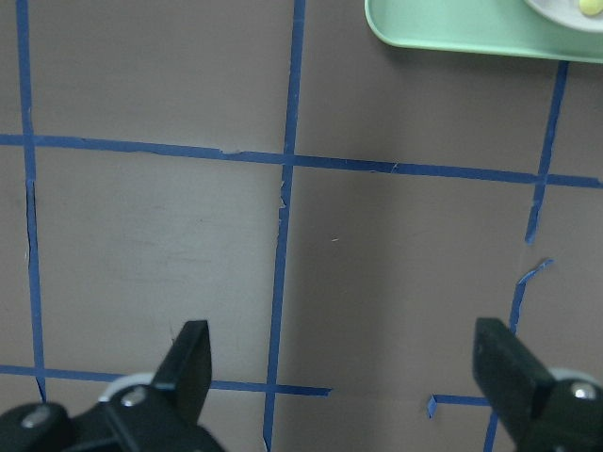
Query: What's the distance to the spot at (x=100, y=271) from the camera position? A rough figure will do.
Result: approximately 0.42 meters
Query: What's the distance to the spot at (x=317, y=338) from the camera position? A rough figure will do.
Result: approximately 0.44 meters
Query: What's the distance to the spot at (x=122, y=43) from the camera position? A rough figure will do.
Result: approximately 0.38 meters
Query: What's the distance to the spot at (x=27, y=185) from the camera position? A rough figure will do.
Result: approximately 0.41 meters
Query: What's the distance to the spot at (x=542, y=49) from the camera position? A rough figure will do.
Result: approximately 0.38 meters
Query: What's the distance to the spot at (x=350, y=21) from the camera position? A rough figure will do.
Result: approximately 0.38 meters
